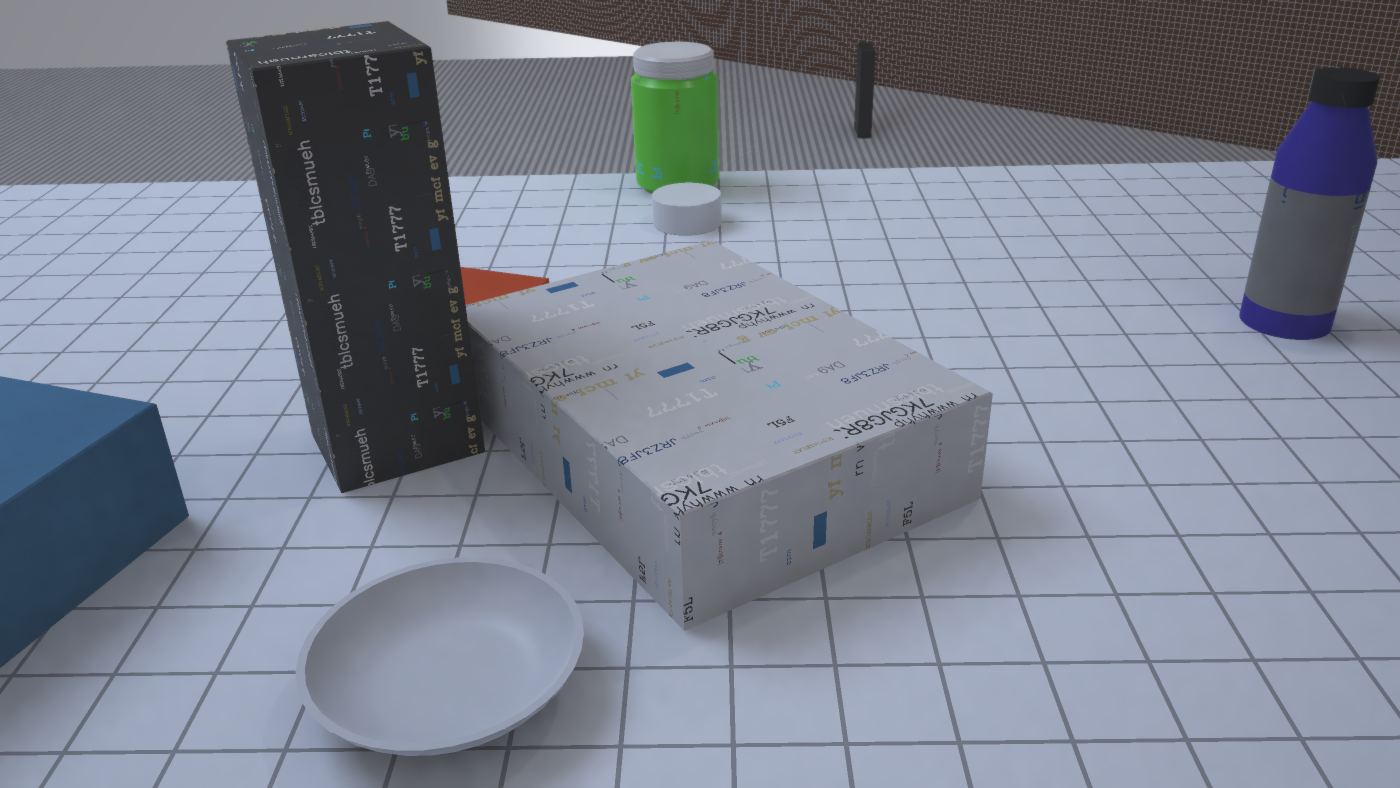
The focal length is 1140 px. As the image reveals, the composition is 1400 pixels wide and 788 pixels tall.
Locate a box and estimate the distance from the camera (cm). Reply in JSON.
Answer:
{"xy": [363, 244], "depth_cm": 47.3}

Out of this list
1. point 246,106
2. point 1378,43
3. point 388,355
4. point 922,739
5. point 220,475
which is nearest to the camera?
point 922,739

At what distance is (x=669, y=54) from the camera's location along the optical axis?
2.671 feet

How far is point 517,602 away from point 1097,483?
26.2 centimetres

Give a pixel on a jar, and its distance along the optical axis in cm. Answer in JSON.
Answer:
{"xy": [675, 115], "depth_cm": 81.8}

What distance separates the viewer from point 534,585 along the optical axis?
430 mm

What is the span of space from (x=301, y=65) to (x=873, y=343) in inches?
10.41

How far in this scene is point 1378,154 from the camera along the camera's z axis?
3.511 m

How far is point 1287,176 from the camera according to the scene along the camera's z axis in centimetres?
60.0

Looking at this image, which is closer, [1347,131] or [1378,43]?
[1347,131]

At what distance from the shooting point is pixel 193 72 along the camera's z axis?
4977mm

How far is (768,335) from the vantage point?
52.6 centimetres

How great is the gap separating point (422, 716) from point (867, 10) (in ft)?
14.453

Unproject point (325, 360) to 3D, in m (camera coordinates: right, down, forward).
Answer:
(-0.159, -0.014, 0.486)

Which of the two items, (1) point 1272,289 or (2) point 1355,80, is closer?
(2) point 1355,80

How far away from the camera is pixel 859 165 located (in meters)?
3.662

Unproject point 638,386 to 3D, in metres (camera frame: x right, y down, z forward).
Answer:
(-0.026, -0.003, 0.486)

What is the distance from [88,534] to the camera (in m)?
0.451

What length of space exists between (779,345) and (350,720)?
0.242m
